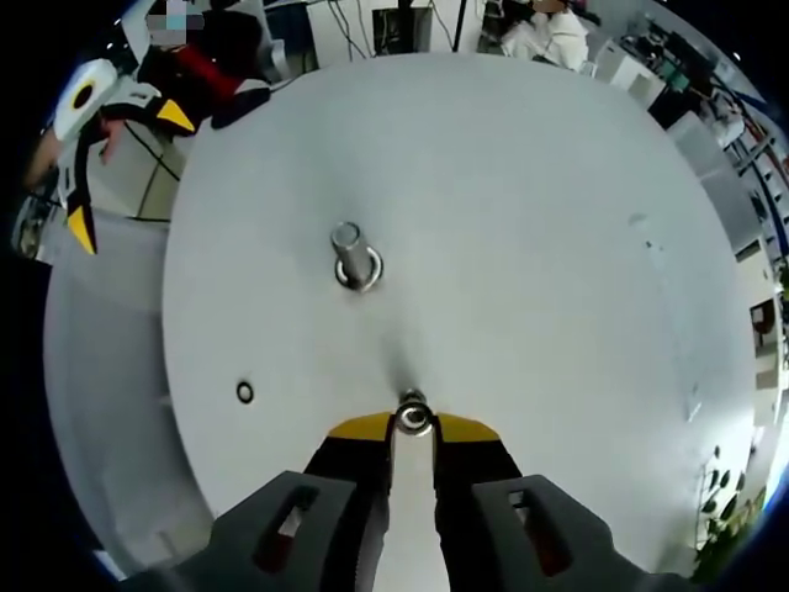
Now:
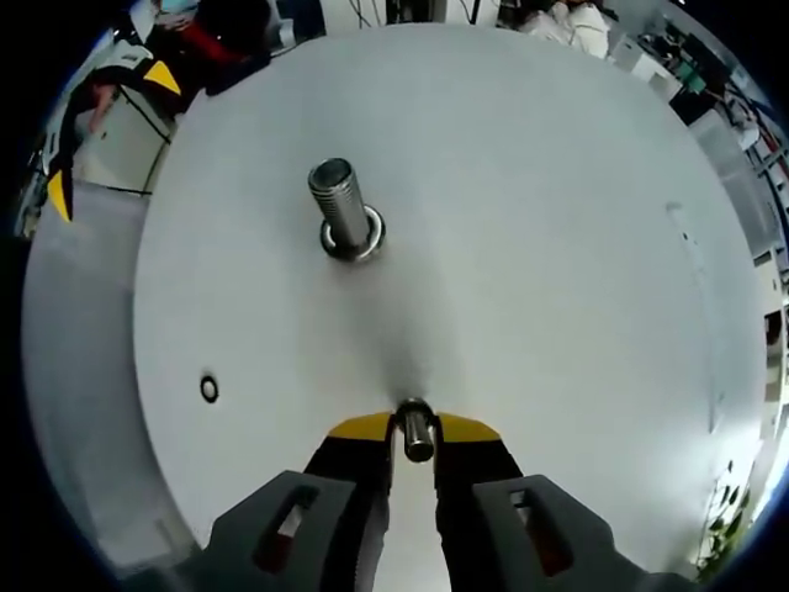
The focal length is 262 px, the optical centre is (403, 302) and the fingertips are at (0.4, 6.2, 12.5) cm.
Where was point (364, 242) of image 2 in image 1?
[368, 276]
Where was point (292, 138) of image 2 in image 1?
[299, 178]
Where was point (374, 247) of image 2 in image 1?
[376, 279]
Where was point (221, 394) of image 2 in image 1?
[255, 396]
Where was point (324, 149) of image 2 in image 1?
[328, 191]
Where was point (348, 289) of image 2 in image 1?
[356, 311]
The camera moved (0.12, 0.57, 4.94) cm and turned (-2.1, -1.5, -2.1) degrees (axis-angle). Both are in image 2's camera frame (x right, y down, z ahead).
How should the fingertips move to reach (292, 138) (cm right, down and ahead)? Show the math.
Match in image 1: (299, 178)
Lens distortion: too large to triangulate
Depth: about 17.7 cm
Right of the camera: about -9.4 cm
Down from the camera: about -13.9 cm
From the fingertips = (right, down, depth) - fingertips = (-9.4, -13.9, 17.7) - (0.4, 6.2, 12.5) = (-9.8, -20.1, 5.2) cm
Between the fingers? no
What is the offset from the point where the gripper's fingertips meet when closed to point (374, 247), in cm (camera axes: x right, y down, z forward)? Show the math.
Match in image 1: (376, 279)
Lens distortion: too large to triangulate
Depth: about 13.7 cm
Right of the camera = (x - centre x) * depth / focal length = (374 - 403) * 13.7 / 262 = -1.5 cm
Down from the camera = (y - centre y) * depth / focal length = (247 - 302) * 13.7 / 262 = -2.9 cm
From the fingertips = (right, down, depth) - fingertips = (-1.5, -2.9, 13.7) - (0.4, 6.2, 12.5) = (-1.9, -9.1, 1.2) cm
Between the fingers? no
